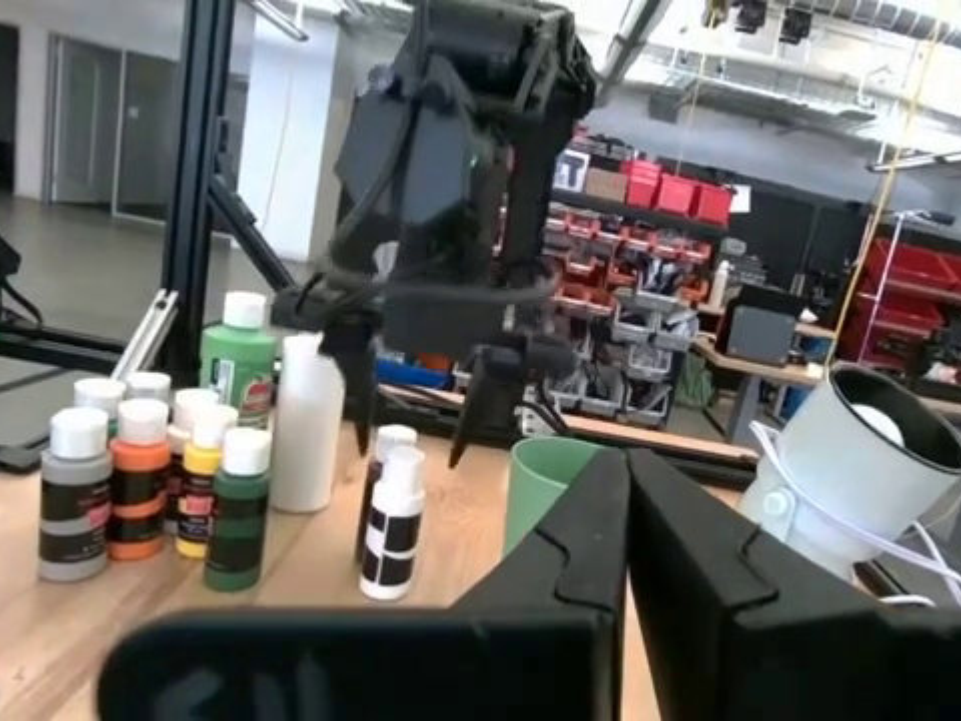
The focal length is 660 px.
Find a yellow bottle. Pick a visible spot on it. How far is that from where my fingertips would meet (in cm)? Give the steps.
Where the fingertips would meet: at (621, 477), depth ≈ 10.9 cm
Yellow bottle: at (219, 417), depth ≈ 42.2 cm
Forward = object depth − fingertip depth = 42.2 − 10.9 = 31.3 cm
Right of the fingertips ≈ -23.1 cm
Down from the fingertips ≈ 1.5 cm
Total distance = √(forward² + right² + down²) = √(31.3² + (-23.1)² + 1.5²) = 38.9 cm
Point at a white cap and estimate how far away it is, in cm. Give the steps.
Location: (81, 423)
Opposite edges: (76, 460), (81, 408)
Size in the image = √((81 − 76)² + (460 − 408)²) = 52 px
Real size ≈ 3.0 cm
Distance = focal length × real size / size in the image = 660 × 3.0 / 52 = 38.1 cm
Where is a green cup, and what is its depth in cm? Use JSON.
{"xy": [535, 493], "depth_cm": 37.1}
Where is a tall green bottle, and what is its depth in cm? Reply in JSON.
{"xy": [237, 351], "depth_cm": 46.8}
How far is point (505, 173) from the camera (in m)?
0.378
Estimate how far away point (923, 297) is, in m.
3.605
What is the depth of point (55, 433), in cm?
36.5
